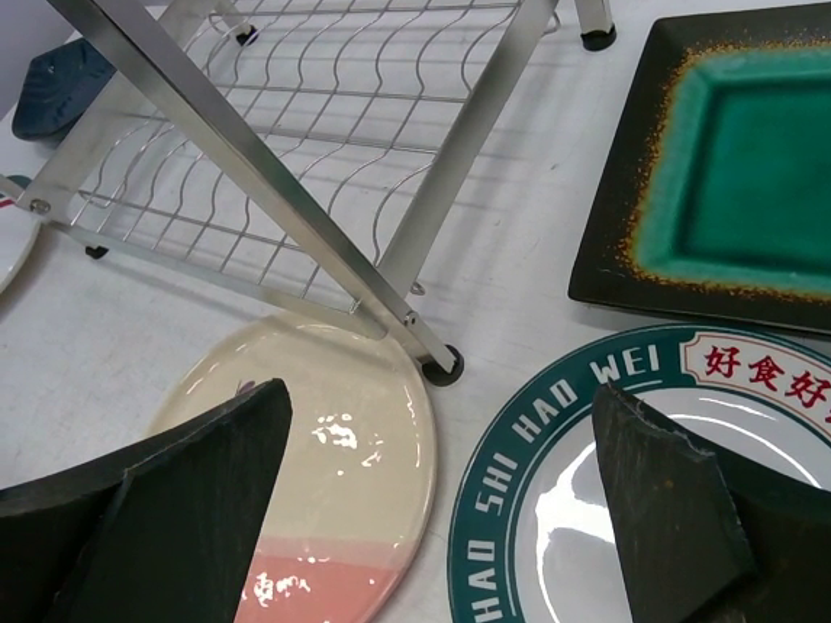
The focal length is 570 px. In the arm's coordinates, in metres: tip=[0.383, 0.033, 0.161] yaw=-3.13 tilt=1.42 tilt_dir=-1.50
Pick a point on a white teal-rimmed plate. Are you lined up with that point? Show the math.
White teal-rimmed plate: pixel (537, 588)
Spot straight below the gripper: (554, 508)
Offset right in the picture ≈ -0.010 m
Offset up in the picture ≈ -0.034 m
Picture right, in the arm's axes = (cos(yaw), sin(yaw)) = (cos(-3.13), sin(-3.13)) = (-1.000, -0.012)
Picture up, in the arm's axes = (-sin(yaw), cos(yaw)) = (0.012, -1.000)
Move = offset right × picture right + offset up × picture up = -0.010 × (-1.000, -0.012) + (-0.034) × (0.012, -1.000) = (0.010, 0.034) m
Goal = tip + move = (0.383, 0.033) + (0.010, 0.034) = (0.393, 0.067) m
Length of the move = √(0.010² + 0.034²) = 0.035 m
Lined up (within 0.02 m)? 0.035 ≥ 0.02, so no
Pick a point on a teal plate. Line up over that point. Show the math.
Teal plate: pixel (762, 194)
Spot straight below the gripper: (554, 508)
Offset right in the picture ≈ 0.121 m
Offset up in the picture ≈ 0.145 m
Picture right, in the arm's axes = (cos(yaw), sin(yaw)) = (cos(-3.13), sin(-3.13)) = (-1.000, -0.012)
Picture up, in the arm's axes = (-sin(yaw), cos(yaw)) = (0.012, -1.000)
Move = offset right × picture right + offset up × picture up = 0.121 × (-1.000, -0.012) + 0.145 × (0.012, -1.000) = (-0.119, -0.146) m
Goal = tip + move = (0.383, 0.033) + (-0.119, -0.146) = (0.264, -0.113) m
Length of the move = √((-0.119)² + (-0.146)²) = 0.188 m
Lined up before the move (within 0.02 m)? 0.188 ≥ 0.02, so no
